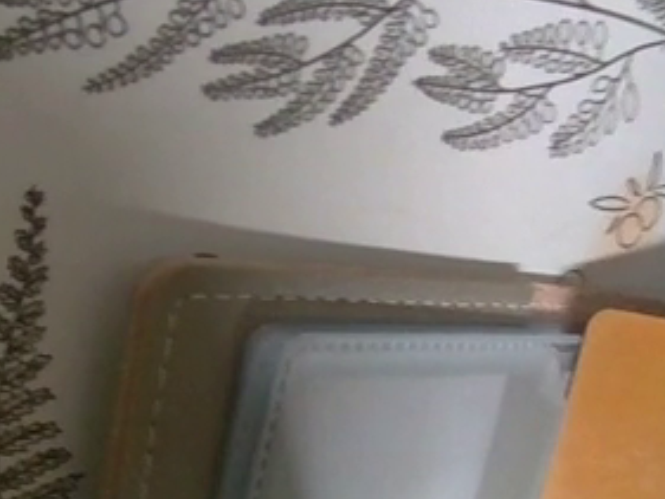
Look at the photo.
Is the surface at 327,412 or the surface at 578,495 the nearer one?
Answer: The surface at 327,412
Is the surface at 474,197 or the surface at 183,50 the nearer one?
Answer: The surface at 183,50
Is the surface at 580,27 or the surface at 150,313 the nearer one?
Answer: The surface at 150,313
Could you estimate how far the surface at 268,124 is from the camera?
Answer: About 9.6cm
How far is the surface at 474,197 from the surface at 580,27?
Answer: About 2.5cm
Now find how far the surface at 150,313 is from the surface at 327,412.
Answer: About 2.6cm
